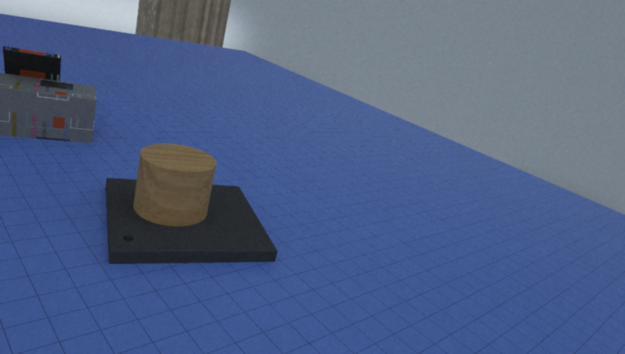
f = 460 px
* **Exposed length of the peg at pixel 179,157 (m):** 0.043 m
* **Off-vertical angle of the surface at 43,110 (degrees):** 0°
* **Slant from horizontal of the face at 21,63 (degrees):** 55°
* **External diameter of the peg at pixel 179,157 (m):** 0.054 m
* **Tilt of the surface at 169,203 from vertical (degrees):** 0°
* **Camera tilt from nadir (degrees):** 70°
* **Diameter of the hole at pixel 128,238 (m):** 0.007 m
